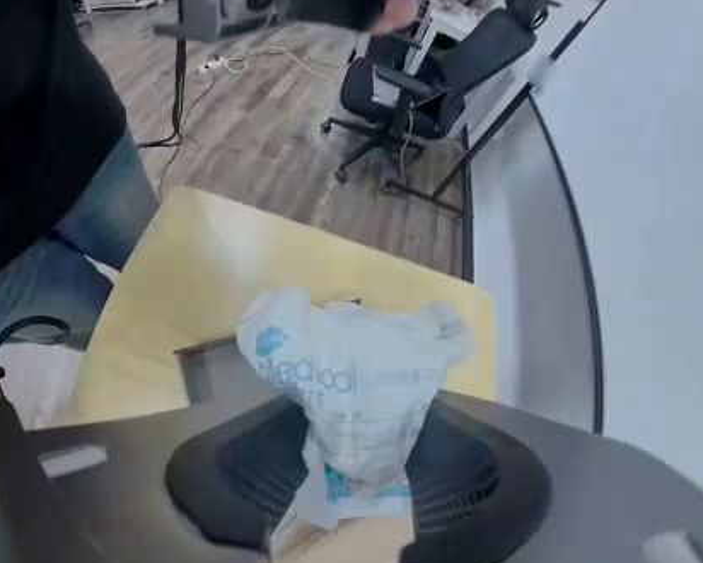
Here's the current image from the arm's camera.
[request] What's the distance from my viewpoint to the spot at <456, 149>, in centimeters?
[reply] 183.8
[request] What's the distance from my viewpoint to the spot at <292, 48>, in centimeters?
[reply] 181.1
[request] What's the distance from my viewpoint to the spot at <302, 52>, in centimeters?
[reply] 182.3
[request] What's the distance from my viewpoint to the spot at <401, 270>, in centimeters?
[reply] 42.7
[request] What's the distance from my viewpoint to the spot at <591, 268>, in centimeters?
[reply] 41.1
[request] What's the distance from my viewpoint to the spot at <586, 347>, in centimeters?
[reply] 60.7
